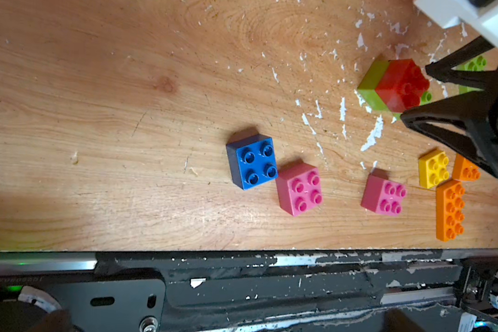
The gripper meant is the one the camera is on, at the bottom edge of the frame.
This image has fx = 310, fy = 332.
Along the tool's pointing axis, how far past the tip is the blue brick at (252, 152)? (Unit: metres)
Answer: 0.141 m
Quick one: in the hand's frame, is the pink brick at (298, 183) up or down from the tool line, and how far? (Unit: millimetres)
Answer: down 48 mm
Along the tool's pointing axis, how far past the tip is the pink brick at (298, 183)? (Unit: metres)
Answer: 0.150 m
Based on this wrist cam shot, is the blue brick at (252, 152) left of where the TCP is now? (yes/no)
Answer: no
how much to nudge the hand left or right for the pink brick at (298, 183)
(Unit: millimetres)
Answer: right 60 mm
